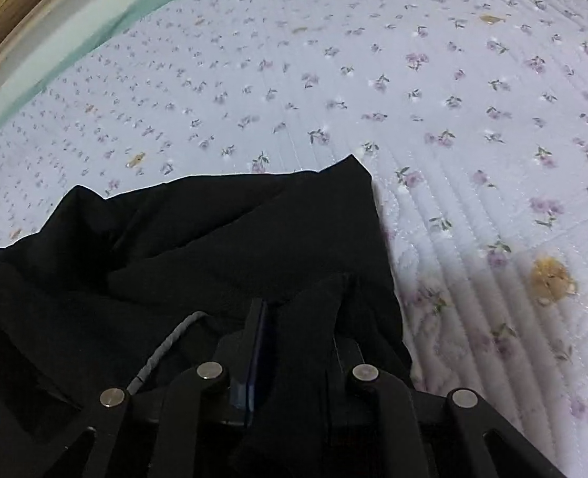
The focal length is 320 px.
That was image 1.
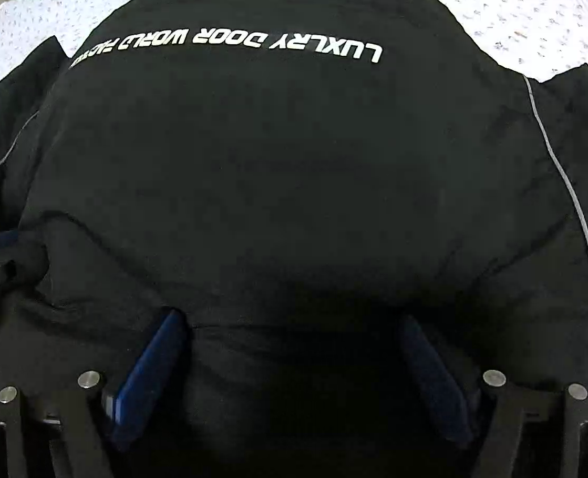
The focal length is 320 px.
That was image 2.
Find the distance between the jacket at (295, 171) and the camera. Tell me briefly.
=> 11.2 cm from the camera.
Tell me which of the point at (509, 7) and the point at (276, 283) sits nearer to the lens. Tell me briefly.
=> It looks like the point at (276, 283) is nearer.
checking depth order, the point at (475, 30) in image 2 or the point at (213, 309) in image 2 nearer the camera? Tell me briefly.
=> Pretty sure it's the point at (213, 309) in image 2.
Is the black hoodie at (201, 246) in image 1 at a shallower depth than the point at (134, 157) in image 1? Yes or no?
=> yes
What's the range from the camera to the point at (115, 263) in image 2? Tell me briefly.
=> 11.4 cm.
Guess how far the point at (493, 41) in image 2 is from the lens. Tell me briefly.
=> 24.7 cm, roughly.
